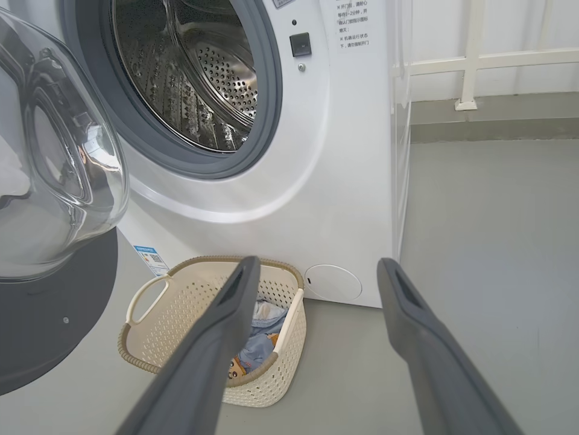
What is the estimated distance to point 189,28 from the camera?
56.0cm

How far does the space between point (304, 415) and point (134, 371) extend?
13.44 inches

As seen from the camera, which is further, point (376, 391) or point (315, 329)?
point (315, 329)

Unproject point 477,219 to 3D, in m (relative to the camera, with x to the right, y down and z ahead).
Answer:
(0.434, 0.005, 0.647)

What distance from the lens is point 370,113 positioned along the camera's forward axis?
308 millimetres

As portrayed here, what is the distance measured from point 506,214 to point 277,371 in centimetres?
60.7

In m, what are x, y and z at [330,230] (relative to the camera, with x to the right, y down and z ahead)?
(0.062, 0.019, 0.434)

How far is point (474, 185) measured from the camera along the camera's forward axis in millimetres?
753

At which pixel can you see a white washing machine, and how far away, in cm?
(340, 182), 37.4 cm

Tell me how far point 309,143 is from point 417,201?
0.489 metres

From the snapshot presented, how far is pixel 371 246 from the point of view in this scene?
0.421 m

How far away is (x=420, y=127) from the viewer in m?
0.936

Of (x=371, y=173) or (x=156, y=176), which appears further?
(x=156, y=176)

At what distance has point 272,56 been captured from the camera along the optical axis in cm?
32.5

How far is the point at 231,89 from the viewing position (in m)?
0.625

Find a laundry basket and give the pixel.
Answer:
[177,338]

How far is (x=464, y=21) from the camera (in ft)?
2.673

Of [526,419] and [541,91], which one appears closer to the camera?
[526,419]

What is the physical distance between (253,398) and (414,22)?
105.6 centimetres

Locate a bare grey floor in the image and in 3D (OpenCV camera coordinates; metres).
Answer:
[526,272], at (0.438, 0.102, 0.508)
